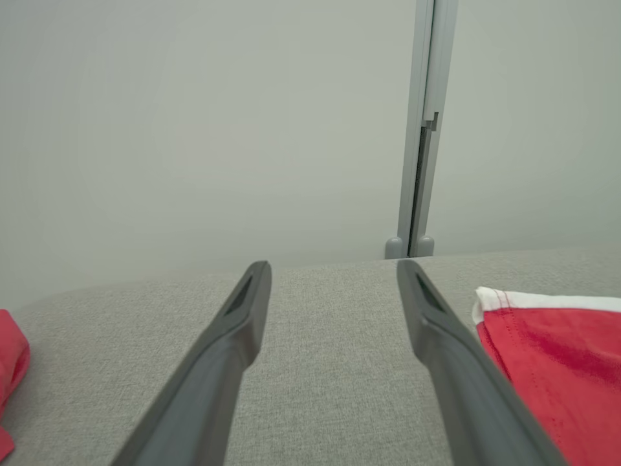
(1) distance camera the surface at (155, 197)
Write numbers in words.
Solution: six hundred fifty-nine millimetres
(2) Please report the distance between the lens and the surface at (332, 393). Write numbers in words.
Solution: two hundred ten millimetres
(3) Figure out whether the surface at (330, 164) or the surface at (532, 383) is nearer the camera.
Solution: the surface at (532, 383)
